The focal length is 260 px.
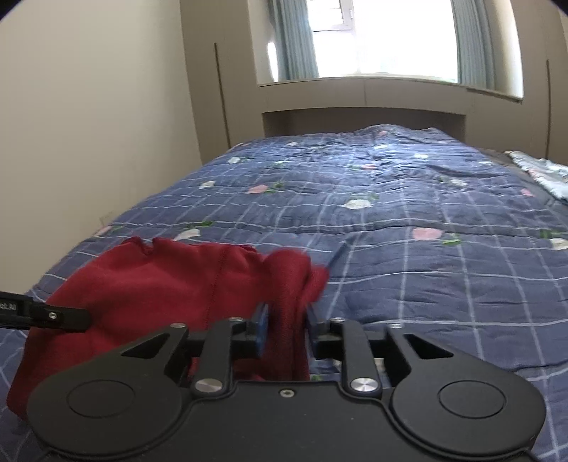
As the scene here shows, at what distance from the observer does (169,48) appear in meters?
1.351

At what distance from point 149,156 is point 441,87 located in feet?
6.134

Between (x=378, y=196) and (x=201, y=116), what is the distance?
175.2 centimetres

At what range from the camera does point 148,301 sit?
0.187m

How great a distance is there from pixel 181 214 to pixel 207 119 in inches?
62.44

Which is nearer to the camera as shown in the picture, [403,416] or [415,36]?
[403,416]

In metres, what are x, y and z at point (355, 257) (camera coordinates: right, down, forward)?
(0.080, 0.016, 0.308)

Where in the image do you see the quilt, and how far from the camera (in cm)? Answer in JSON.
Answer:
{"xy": [408, 249], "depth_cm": 29.5}

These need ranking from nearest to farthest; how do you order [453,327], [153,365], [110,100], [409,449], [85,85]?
[409,449] < [153,365] < [453,327] < [85,85] < [110,100]

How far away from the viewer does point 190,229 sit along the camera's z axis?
425 millimetres

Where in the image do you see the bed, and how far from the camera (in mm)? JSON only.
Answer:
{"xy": [378, 177], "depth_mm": 554}

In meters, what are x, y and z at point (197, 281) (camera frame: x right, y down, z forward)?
(-0.075, 0.031, 0.213)

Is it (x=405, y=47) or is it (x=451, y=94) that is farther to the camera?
(x=405, y=47)

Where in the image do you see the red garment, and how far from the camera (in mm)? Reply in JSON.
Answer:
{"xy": [160, 284], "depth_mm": 203}

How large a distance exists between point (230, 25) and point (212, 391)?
2033mm

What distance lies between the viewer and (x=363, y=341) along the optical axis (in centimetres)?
8.1

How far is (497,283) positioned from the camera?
0.214 m

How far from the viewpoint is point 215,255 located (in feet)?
0.769

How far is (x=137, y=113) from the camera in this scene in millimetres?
1265

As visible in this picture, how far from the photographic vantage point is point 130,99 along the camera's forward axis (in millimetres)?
1179
